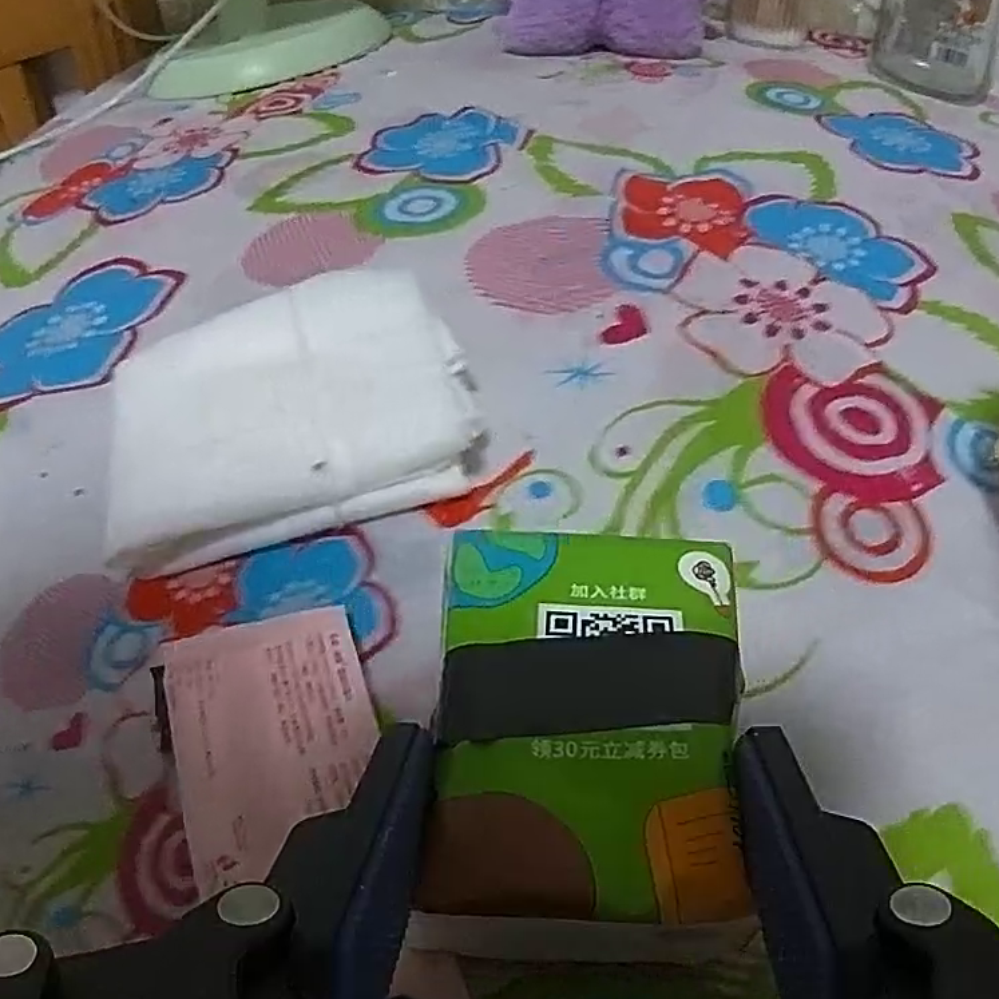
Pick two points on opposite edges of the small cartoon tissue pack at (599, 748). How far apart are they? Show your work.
Real size: about 4.2 cm
Endpoints: (439, 741), (726, 754)
Size in pixels = sqrt((726 - 439)^2 + (754 - 741)^2) = 287 px
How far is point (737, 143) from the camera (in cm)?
33.2
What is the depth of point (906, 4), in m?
0.381
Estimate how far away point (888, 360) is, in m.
0.226
